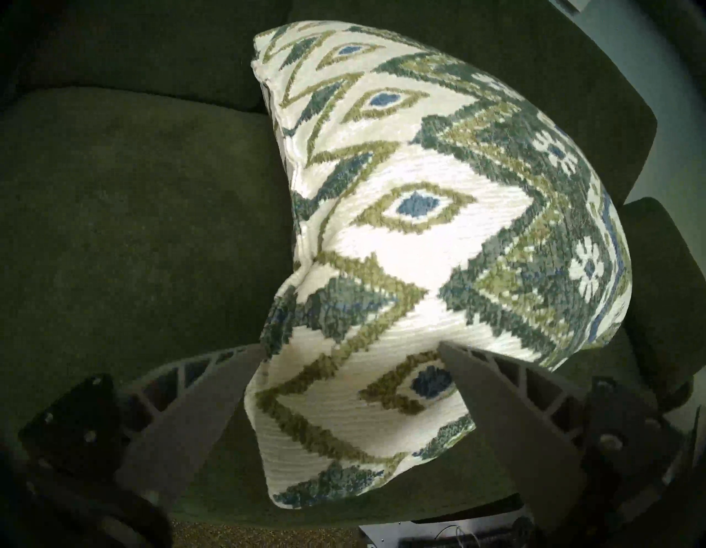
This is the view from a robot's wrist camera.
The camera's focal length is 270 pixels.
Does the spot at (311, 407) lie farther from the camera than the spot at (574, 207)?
nope
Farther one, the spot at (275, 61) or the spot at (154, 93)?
the spot at (154, 93)
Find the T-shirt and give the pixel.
The camera can't see the T-shirt from here.
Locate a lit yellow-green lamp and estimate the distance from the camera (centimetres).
This photo doesn't show any lit yellow-green lamp.
